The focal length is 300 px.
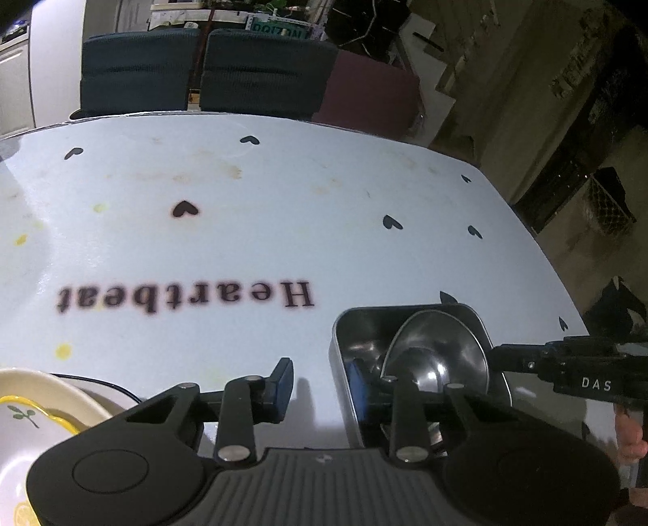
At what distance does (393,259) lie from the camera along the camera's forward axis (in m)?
0.31

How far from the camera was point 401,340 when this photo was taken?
0.21 meters

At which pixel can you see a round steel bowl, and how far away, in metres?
(446,344), 0.216 metres

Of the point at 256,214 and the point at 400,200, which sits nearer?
the point at 256,214

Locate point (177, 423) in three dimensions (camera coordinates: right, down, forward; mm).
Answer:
(-39, 33, 68)

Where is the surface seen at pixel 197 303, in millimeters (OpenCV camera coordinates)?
(-96, 5, 216)

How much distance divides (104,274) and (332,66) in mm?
869

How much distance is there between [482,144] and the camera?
2.40m

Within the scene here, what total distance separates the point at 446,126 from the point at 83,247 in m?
2.90

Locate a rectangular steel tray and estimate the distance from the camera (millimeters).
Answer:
(470,320), 222 millimeters

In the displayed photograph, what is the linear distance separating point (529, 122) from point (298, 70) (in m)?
2.30

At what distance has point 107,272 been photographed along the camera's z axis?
0.662 ft

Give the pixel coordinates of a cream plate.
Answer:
(41,389)

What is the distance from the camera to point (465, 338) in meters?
0.21

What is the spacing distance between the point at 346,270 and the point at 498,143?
9.450 feet

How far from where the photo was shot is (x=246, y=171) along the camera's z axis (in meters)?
0.33

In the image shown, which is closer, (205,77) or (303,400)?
(303,400)

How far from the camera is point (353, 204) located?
0.35 meters

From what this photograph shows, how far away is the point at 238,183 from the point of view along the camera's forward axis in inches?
12.16

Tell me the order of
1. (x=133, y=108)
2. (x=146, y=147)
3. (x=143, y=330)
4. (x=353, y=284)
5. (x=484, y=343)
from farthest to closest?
(x=133, y=108) → (x=146, y=147) → (x=353, y=284) → (x=484, y=343) → (x=143, y=330)
